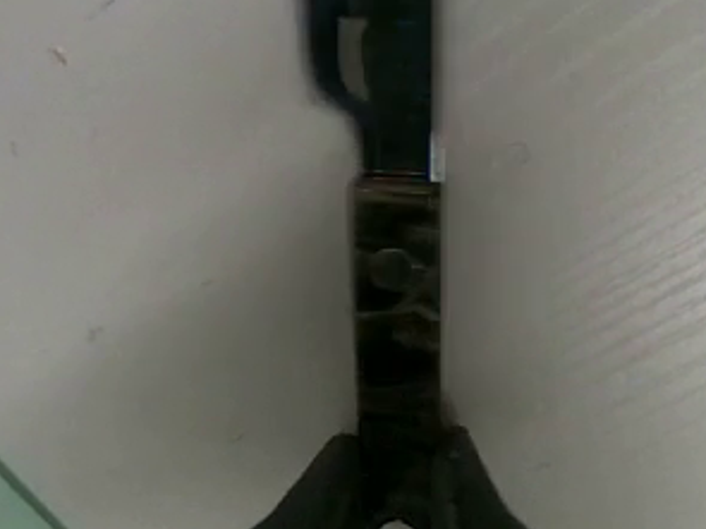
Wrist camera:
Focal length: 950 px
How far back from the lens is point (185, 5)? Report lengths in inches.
5.1
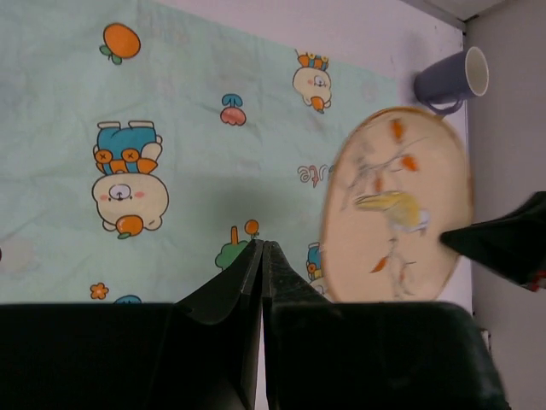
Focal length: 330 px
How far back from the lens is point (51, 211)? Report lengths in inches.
11.9
